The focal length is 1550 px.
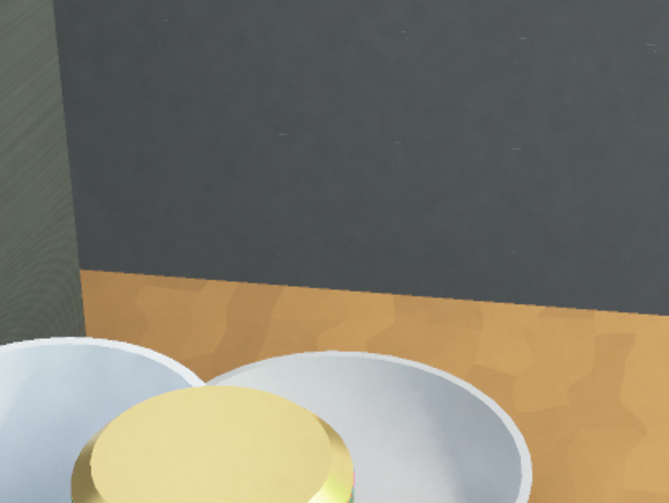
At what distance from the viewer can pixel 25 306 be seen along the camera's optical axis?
19.31 inches

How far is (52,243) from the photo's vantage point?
19.79 inches

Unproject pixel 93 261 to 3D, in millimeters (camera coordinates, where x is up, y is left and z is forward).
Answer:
(-5, 128, 819)

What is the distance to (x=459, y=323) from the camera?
570 millimetres

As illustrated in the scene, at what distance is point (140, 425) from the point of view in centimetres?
29.5

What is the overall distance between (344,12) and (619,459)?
30.1cm

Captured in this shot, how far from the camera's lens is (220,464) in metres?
0.284

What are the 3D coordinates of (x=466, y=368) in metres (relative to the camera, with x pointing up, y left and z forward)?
(-0.041, -0.046, 0.544)

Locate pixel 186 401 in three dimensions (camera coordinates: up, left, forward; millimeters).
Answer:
(-29, 29, 301)

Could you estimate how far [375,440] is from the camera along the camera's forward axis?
19.68 inches

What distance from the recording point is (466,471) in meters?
0.480

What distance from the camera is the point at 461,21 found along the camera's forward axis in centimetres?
72.1

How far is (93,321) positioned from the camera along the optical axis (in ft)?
1.871
